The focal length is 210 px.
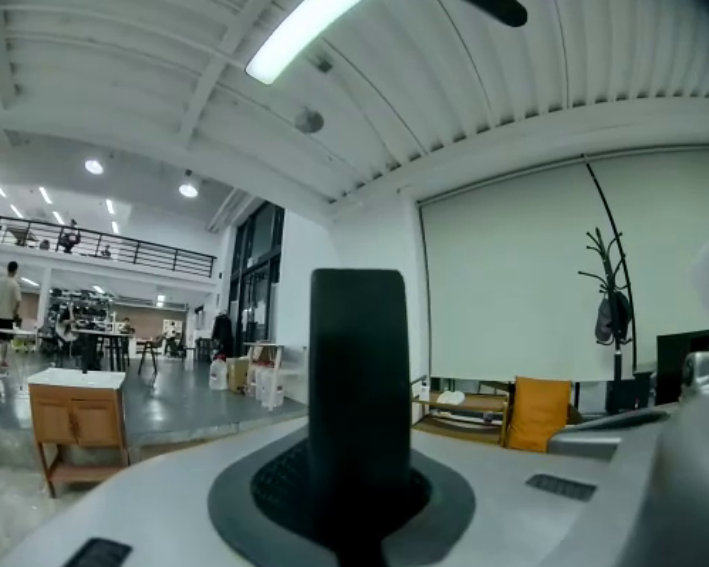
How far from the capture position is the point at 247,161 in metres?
2.014

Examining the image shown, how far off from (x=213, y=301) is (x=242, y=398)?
4190 mm

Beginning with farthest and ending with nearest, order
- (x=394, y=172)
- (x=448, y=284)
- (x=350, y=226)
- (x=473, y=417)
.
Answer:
1. (x=350, y=226)
2. (x=394, y=172)
3. (x=448, y=284)
4. (x=473, y=417)

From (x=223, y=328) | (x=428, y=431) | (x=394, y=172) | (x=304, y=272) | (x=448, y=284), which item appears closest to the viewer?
(x=428, y=431)

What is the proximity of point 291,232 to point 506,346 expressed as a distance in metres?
3.459

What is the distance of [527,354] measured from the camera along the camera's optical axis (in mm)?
1463

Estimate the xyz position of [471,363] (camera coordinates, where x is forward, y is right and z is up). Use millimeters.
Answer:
(1741, 1060, -686)

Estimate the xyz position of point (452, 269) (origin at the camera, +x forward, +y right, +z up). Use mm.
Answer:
(2065, 967, 154)

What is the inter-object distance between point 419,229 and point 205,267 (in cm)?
602.2

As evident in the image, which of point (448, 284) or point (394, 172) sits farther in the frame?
point (394, 172)

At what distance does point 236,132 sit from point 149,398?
317.7cm

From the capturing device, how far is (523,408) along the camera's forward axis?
111.9 centimetres

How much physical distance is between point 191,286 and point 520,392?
7039 mm

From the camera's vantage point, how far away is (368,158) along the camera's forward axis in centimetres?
220.9

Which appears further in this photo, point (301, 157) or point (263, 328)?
point (263, 328)

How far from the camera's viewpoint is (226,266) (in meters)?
5.473

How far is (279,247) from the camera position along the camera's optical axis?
170.22 inches

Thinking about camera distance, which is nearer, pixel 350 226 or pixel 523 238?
pixel 523 238

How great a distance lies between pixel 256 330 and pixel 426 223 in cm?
403.1

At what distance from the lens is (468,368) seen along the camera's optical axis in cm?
174.4

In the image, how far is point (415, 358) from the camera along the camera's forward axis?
185.9cm

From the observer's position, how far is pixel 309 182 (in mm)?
2534

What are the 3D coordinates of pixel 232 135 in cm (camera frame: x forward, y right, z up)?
(171.3, -112.9, 147.0)
